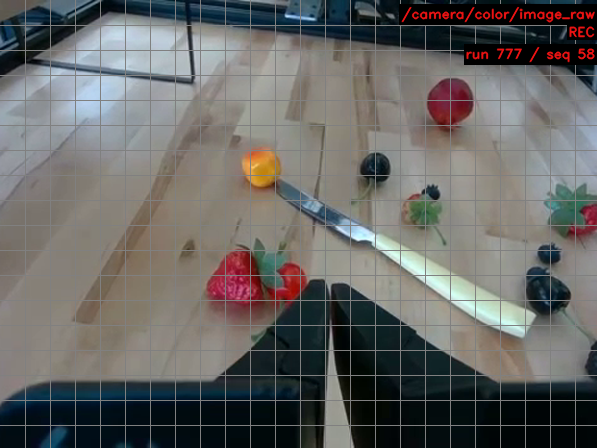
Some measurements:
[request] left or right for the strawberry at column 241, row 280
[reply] Left.
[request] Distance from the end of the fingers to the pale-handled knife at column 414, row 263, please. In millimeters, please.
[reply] 175 mm.
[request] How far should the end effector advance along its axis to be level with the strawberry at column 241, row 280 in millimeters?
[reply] 110 mm.
